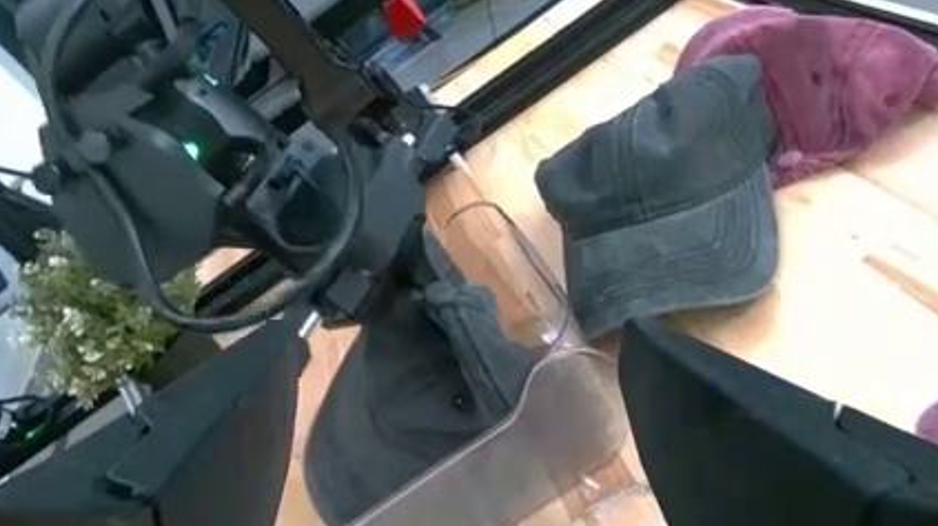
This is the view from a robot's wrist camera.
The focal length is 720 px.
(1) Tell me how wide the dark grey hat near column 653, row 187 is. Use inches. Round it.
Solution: 6 in
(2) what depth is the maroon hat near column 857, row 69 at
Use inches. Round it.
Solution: 18 in
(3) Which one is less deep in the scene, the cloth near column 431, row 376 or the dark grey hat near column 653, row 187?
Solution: The cloth
